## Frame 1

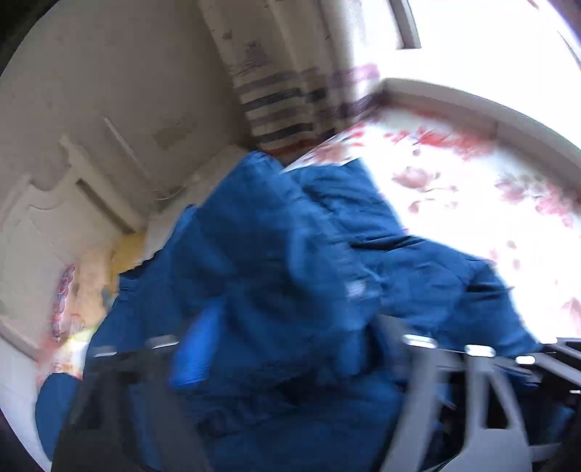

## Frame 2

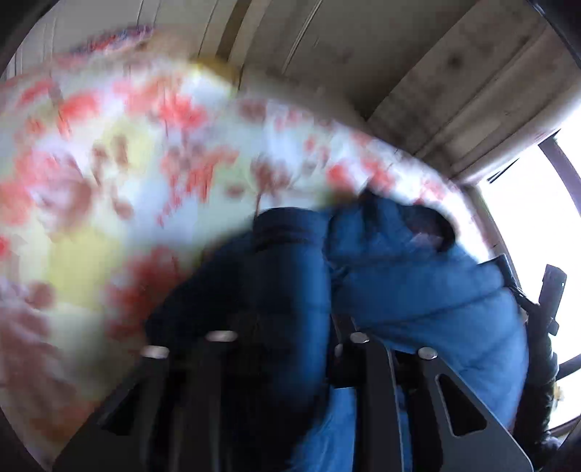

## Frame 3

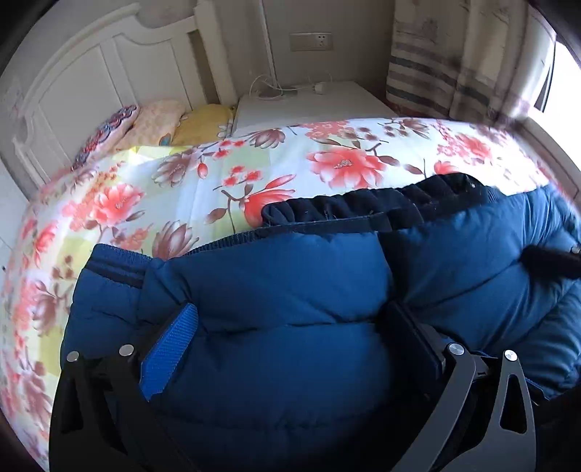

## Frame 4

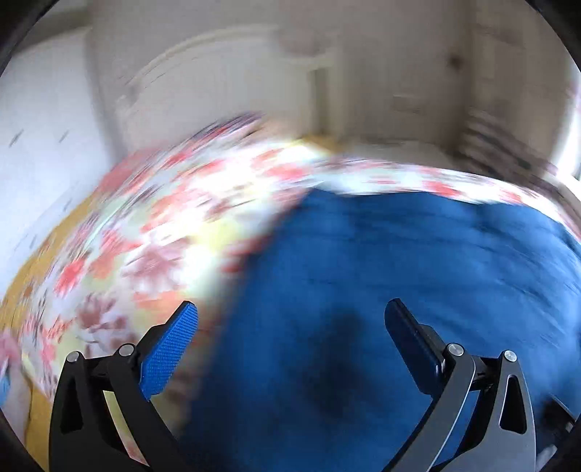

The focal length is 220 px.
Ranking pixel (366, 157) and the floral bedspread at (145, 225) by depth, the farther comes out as pixel (366, 157).
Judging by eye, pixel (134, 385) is 4.5 cm from the camera.
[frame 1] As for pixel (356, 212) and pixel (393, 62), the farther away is pixel (393, 62).
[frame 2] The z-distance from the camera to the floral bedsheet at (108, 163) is 12.0 cm.
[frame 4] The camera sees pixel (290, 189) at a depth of 33.1 cm.
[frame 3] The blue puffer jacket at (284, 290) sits 9.9 cm from the camera.
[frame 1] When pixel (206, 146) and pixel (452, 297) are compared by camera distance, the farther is pixel (206, 146).
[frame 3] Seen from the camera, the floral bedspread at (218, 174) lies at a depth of 22.1 cm.
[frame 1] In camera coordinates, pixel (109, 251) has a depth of 73.2 cm.
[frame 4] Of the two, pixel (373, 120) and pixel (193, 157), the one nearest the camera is pixel (193, 157).
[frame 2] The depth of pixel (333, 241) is 18.7 cm.
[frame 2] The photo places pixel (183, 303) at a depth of 11.9 cm.
